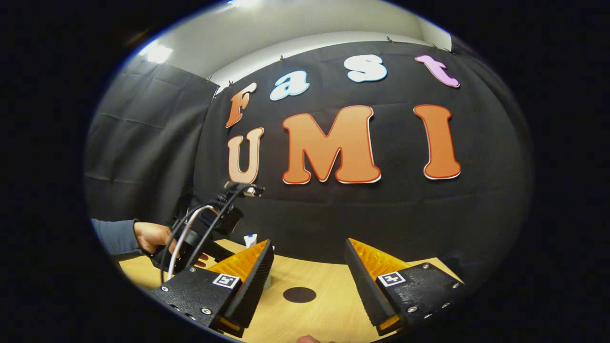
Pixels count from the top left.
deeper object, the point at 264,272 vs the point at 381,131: The point at 381,131.
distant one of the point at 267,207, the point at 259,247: The point at 267,207.
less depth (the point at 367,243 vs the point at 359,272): The point at 359,272.
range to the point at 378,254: 10.2 cm.
